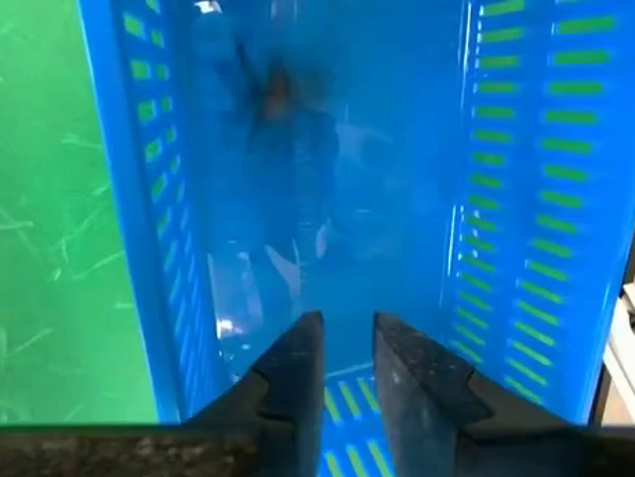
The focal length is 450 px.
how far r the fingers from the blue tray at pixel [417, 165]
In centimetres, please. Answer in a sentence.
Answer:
The distance from the fingertips to the blue tray at pixel [417, 165] is 6.5 cm.
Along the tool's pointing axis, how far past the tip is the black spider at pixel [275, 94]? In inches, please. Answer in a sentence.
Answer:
The black spider at pixel [275, 94] lies ahead of the gripper tips, along the gripper axis, by 1.4 in.
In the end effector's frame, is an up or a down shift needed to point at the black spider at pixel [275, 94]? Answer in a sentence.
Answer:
In the gripper's frame, the vertical direction toward the black spider at pixel [275, 94] is up.
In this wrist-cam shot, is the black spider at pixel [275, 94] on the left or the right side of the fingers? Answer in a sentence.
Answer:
The black spider at pixel [275, 94] is positioned to the gripper's left.
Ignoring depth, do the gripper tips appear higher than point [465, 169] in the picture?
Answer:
No.
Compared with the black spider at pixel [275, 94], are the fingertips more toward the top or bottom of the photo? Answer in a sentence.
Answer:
The fingertips are closer to the bottom edge than the black spider at pixel [275, 94].
